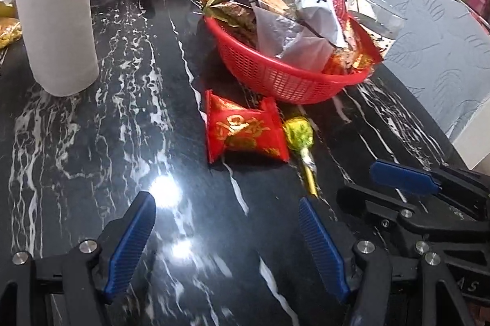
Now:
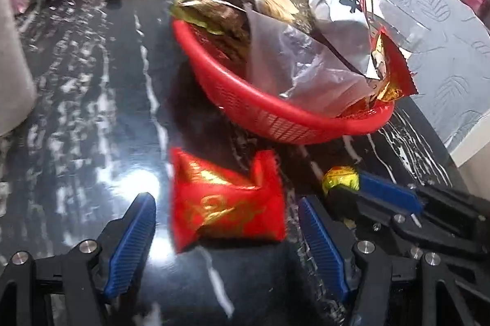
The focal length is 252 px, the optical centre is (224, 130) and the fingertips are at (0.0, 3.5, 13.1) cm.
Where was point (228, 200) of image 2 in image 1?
[245, 118]
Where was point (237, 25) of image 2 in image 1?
[249, 20]
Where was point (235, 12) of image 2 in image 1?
[246, 11]
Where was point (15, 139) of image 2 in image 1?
[82, 97]
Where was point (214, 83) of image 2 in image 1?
[233, 55]
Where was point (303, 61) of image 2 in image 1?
[290, 36]
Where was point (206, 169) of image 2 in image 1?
[229, 102]
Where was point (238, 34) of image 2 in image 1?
[249, 27]
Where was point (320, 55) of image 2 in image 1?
[301, 32]
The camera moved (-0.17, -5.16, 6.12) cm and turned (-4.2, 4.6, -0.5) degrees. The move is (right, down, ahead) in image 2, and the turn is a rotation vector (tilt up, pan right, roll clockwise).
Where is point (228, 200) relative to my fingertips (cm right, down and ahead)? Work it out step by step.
Match in image 1: (245, 118)
Lens distortion: small
Corrected for the turn = (245, 118) rotated by (4.2, -4.6, 0.5) degrees = (225, 100)
Disparity in y = 100 − 200 = -100 px
Pixels from centre = 100 − 130 = -30 px
Depth = (focal length × move down − pixels from centre × move ahead) ÷ disparity = (252 × (-5.16) − (-30) × 6.12) ÷ (-100) = (-1300.32 − (-183.6)) ÷ (-100) = -1116.72 ÷ (-100) = 11.2 cm
Right of the camera = (x − centre x) × depth ÷ focal length = (228 − 224) × 11.2 ÷ 252 = 0.2 cm
Down from the camera = (y − centre y) × depth ÷ focal length = (200 − 130) × 11.2 ÷ 252 = 3.1 cm
From the fingertips = (right, down, depth) − fingertips = (0.2, 3.1, 11.2) − (0.0, 3.5, 13.1) = (0.2, -0.4, -1.9) cm
Would closing now pinch that exact spot? yes
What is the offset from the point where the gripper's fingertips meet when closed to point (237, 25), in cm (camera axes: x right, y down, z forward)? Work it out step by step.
Match in image 1: (249, 20)
Lens distortion: too large to triangulate
Depth ≈ 15.3 cm
Right of the camera ≈ 0.9 cm
Down from the camera ≈ -6.8 cm
From the fingertips = (right, down, depth) − fingertips = (0.9, -6.8, 15.3) − (0.0, 3.5, 13.1) = (0.9, -10.3, 2.2) cm
Would closing now pinch that exact spot? no
